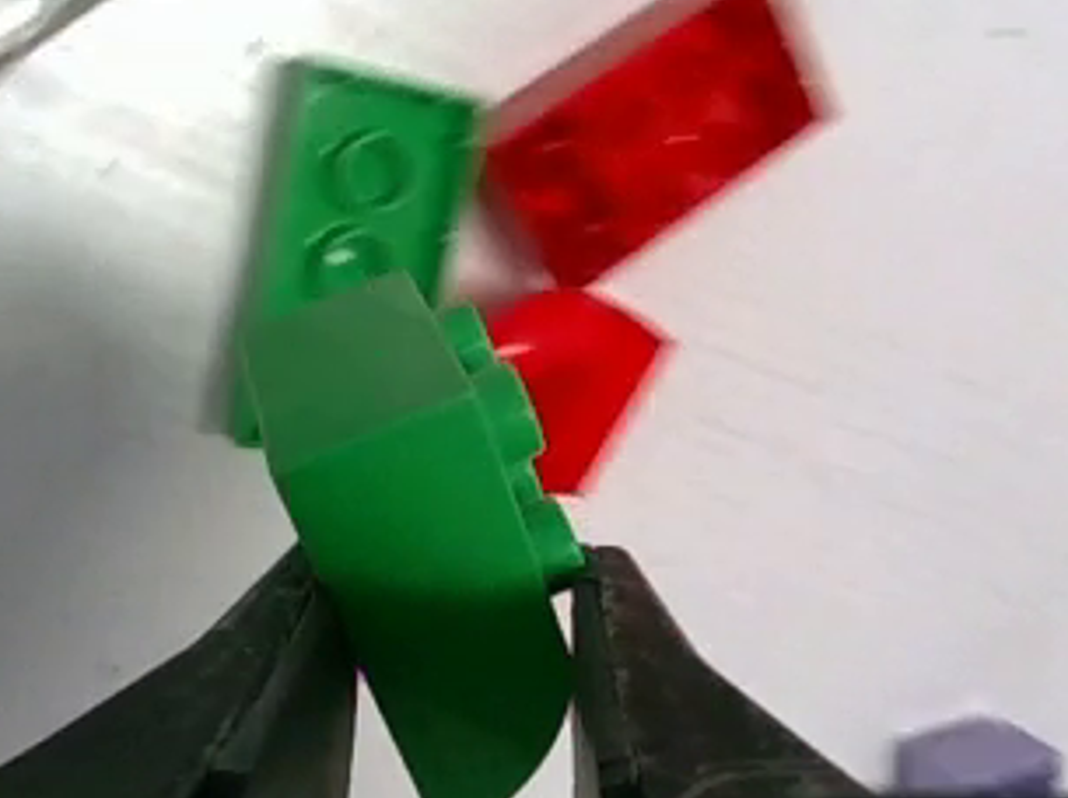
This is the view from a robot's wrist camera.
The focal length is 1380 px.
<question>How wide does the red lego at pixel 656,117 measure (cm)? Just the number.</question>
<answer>3.4</answer>
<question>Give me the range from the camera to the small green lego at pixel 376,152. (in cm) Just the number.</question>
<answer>22.8</answer>
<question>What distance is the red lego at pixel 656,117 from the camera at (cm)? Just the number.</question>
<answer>23.7</answer>
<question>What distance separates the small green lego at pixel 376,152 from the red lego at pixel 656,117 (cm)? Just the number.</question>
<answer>4.9</answer>
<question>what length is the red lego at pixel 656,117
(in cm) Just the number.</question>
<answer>6.0</answer>
